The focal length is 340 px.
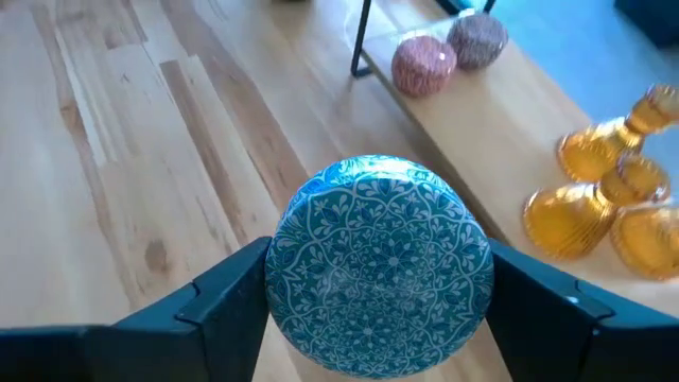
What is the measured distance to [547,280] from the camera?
74mm

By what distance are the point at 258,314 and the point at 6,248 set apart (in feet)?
1.044

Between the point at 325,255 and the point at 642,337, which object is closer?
the point at 642,337

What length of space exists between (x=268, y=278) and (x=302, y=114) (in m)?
0.321

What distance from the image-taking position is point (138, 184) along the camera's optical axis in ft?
1.057

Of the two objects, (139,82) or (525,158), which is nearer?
(525,158)

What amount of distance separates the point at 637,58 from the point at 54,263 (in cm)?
274.9

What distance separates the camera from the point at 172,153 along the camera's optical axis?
0.343m

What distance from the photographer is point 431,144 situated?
346 mm

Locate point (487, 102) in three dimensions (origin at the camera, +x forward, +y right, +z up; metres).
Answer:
(0.379, 0.158, 0.099)

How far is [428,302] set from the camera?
0.089 metres

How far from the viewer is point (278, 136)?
37.1 centimetres

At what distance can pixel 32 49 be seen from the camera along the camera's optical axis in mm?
377

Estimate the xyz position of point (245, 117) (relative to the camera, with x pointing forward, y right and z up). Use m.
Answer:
(0.377, -0.109, 0.082)

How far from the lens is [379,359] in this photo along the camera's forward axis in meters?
0.095

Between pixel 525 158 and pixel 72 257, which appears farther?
pixel 525 158

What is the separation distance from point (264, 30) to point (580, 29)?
7.764 ft

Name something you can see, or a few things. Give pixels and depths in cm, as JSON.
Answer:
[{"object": "light blue holder", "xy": [378, 264], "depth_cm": 8.5}]
